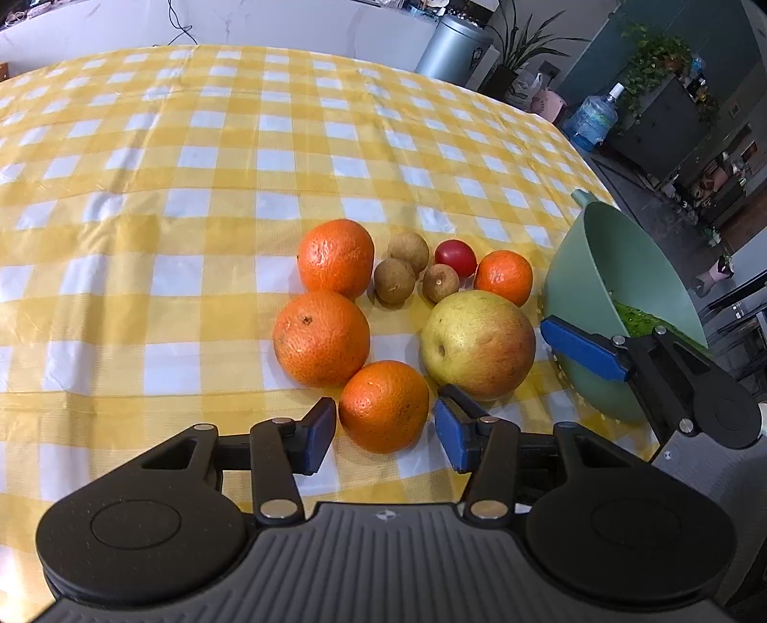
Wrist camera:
Planning a pinch grasp on the orange at 384,401: how wide is it? 4 centimeters
distance from camera to the orange at 384,401? 15 centimeters
Depth comparison between the green bowl and the yellow-and-white checked cloth: which is farther? the green bowl
